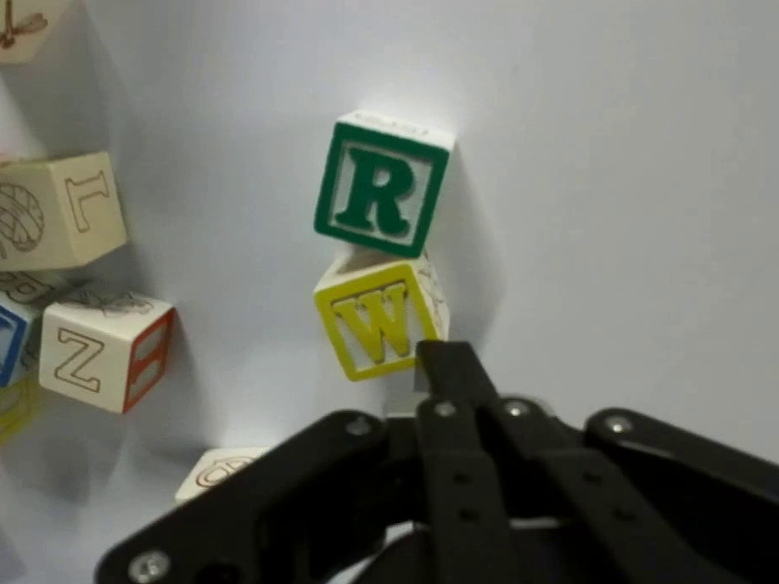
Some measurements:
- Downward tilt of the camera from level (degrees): 69
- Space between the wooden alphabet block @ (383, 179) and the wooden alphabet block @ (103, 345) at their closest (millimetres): 70
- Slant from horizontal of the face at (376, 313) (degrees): 8
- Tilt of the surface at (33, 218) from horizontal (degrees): 3
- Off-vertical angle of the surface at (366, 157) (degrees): 88
